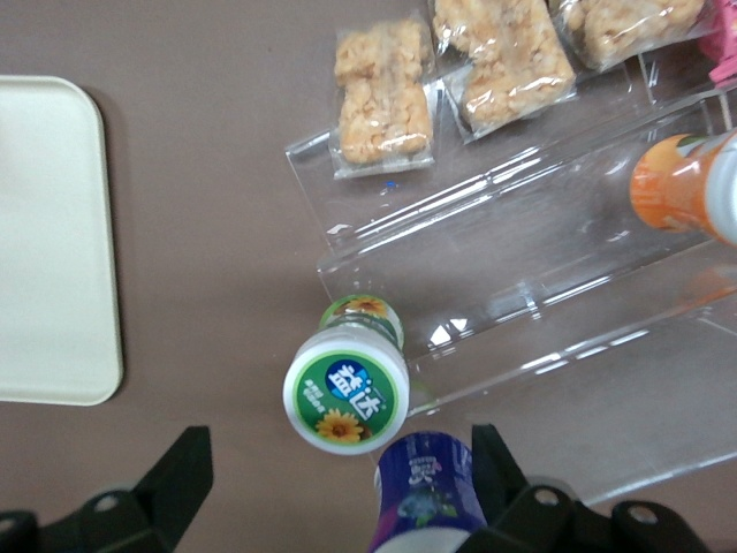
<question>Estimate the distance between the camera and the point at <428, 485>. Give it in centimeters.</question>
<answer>17.5cm</answer>
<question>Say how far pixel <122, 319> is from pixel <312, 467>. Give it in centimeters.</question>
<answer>20.7cm</answer>
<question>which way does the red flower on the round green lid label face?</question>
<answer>The flower on that label is yellow, not red, and it faces outward toward the camera.</answer>
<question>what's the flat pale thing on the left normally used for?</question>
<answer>holding or carrying items</answer>
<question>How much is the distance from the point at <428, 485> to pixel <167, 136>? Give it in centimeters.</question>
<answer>31.5cm</answer>
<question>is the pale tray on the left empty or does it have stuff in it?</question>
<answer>The part of it in view is empty.</answer>
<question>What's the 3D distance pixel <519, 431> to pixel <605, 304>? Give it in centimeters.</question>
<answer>12.5cm</answer>
